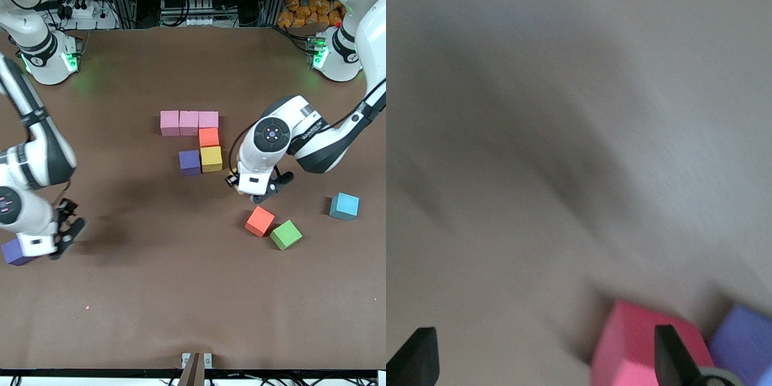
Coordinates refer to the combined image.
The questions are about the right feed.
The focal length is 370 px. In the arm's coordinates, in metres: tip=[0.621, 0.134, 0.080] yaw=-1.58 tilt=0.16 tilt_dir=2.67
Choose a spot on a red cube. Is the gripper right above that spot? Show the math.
Red cube: at (640, 365)
Going straight down, the gripper lands at: (562, 253)
Gap right in the picture ~ 0.046 m
Gap up in the picture ~ -0.041 m
Picture right, in the arm's axes = (cos(yaw), sin(yaw)) = (cos(-1.58), sin(-1.58)) = (-0.009, -1.000)
Picture up, in the arm's axes = (-sin(yaw), cos(yaw)) = (1.000, -0.009)
Move = gap right * picture right + gap up * picture up = 0.046 * (-0.009, -1.000) + (-0.041) * (1.000, -0.009) = (-0.041, -0.046) m
Target = tip + move = (0.621, 0.134) + (-0.041, -0.046) = (0.580, 0.088) m
Length of the move = sqrt((-0.041)**2 + (-0.046)**2) = 0.062 m
Lined up (within 0.02 m)? 0.062 >= 0.02, so no
